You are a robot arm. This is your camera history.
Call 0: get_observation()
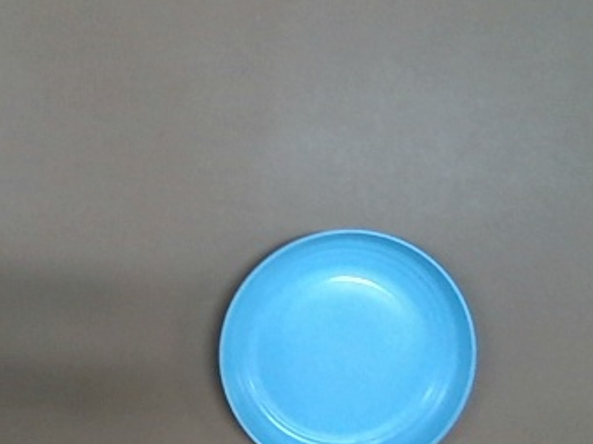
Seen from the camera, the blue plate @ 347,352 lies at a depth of 55 centimeters.
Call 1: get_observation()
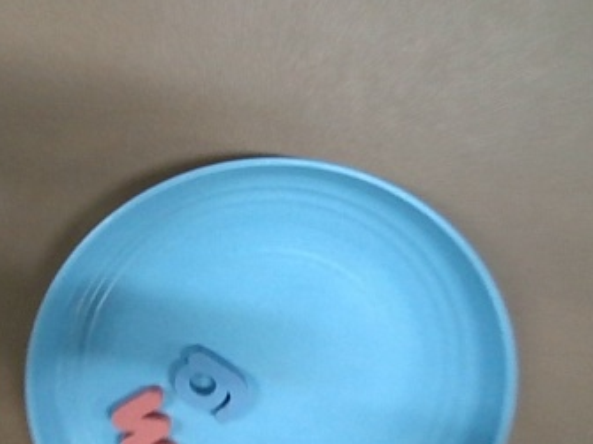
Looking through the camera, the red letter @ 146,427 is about 28 centimeters away.
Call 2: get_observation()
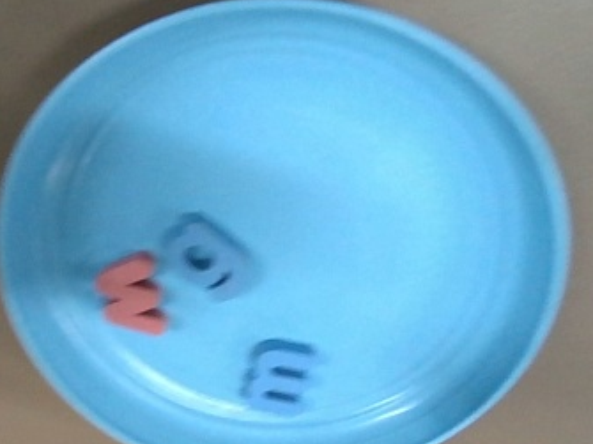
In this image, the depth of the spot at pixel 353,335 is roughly 27 centimeters.
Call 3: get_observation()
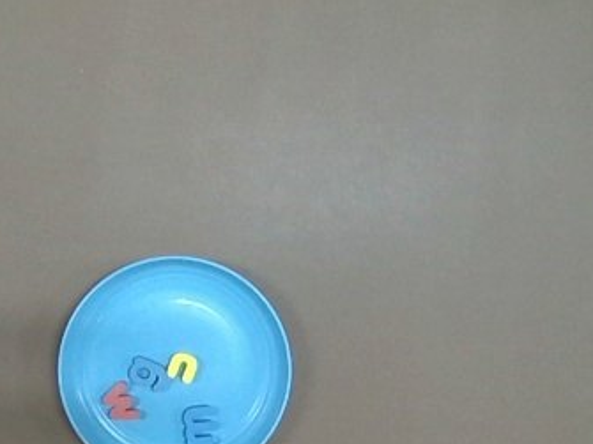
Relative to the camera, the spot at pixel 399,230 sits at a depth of 62 centimeters.
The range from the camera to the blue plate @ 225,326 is 59 centimeters.
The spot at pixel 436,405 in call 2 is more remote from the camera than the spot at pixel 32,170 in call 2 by 5 centimeters.
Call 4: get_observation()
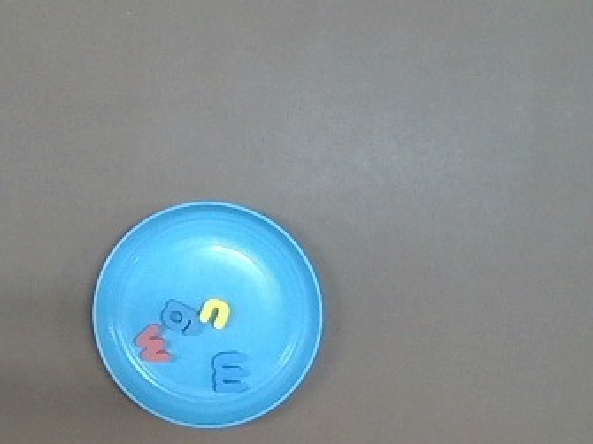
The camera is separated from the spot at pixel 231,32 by 60 centimeters.
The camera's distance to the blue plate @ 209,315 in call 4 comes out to 60 centimeters.
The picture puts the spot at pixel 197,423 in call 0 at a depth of 54 centimeters.
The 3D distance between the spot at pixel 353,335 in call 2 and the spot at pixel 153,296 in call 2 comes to 8 centimeters.
